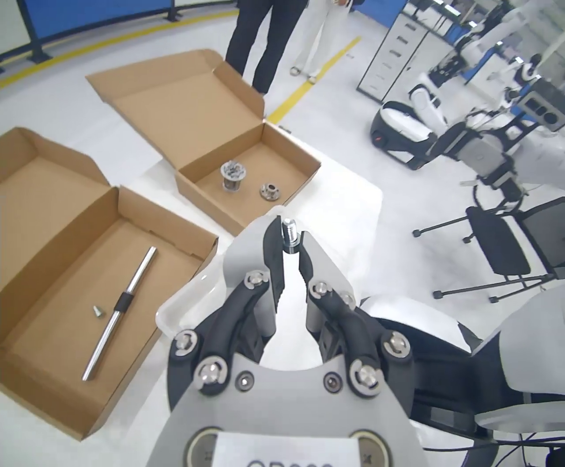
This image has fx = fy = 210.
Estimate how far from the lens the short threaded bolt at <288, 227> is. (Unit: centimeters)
13.1
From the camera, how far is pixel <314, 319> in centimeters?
9.4
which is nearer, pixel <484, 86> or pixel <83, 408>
pixel <83, 408>
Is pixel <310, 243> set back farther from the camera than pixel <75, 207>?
No
